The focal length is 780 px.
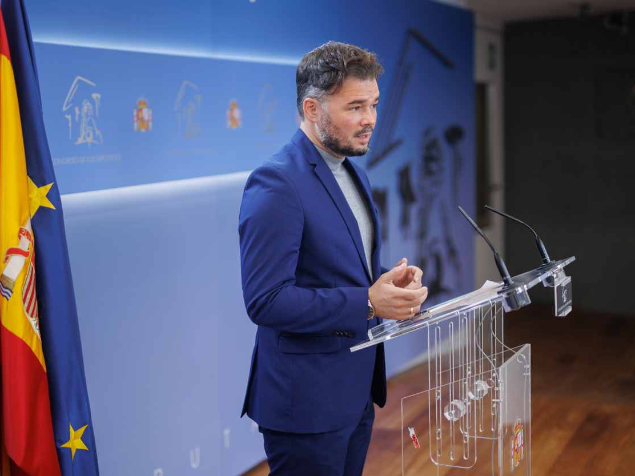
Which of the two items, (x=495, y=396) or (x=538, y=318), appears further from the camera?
(x=538, y=318)

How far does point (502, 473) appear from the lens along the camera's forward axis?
180cm

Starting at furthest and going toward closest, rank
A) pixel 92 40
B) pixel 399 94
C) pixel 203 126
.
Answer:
pixel 399 94 → pixel 203 126 → pixel 92 40

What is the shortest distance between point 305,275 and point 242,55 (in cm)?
178

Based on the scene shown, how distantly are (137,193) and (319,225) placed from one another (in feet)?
4.00

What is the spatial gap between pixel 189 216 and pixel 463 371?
1.61 m

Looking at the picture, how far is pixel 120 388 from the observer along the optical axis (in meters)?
2.79

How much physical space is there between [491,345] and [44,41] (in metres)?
1.63

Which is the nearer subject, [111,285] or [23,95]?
[23,95]

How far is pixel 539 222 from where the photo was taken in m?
7.04

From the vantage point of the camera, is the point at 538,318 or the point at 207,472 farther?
the point at 538,318

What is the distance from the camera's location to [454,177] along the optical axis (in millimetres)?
5682

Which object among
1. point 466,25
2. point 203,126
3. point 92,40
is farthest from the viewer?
point 466,25

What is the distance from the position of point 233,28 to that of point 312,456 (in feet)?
6.65

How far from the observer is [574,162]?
22.3ft

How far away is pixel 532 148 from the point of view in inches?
275

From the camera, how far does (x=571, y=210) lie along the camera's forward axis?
6864mm

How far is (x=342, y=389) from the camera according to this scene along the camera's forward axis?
188 cm

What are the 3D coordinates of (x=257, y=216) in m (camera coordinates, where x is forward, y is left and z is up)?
(1.74, 0.13, 0.05)

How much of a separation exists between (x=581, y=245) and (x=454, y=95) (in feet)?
6.91

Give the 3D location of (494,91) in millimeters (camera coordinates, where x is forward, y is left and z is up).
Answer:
(6943, -1585, 1315)

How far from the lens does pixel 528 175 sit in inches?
277

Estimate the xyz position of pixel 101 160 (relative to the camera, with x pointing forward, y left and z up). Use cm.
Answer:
(265, 73, 26)
